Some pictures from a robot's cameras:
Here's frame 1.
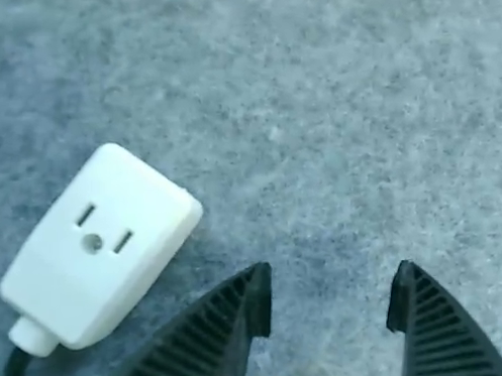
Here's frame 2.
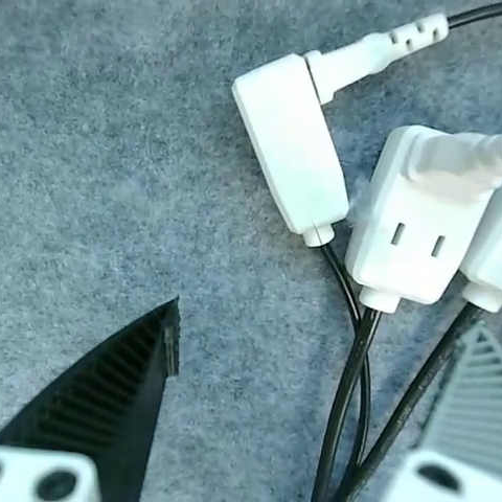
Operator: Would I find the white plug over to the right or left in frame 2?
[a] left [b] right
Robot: [b] right
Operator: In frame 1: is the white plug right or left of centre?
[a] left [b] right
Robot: [a] left
